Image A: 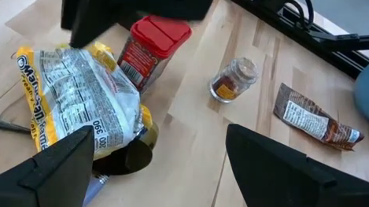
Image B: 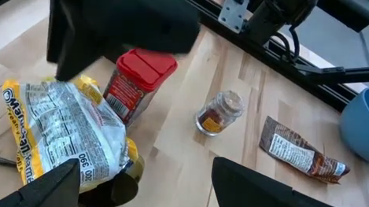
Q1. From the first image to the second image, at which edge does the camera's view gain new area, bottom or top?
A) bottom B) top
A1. B

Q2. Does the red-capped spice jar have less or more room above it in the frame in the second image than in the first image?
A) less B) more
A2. B

